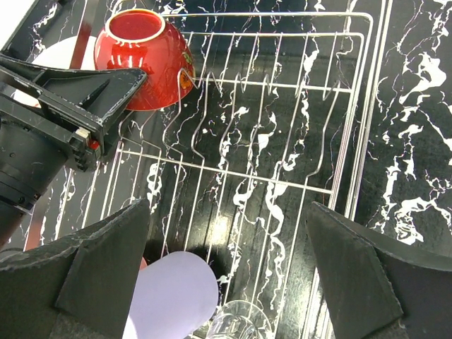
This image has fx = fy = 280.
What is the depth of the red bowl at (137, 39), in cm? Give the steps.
True size ≈ 10.7 cm
Opposite edges: (111, 17), (177, 100)
Size in pixels = √((177 - 111)² + (100 - 17)²) = 106 px
Distance from the camera = focal length · true size / size in pixels = 280 · 10.7 / 106 = 28.3 cm
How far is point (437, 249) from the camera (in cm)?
26.7
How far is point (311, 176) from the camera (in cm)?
31.4
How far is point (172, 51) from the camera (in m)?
0.287
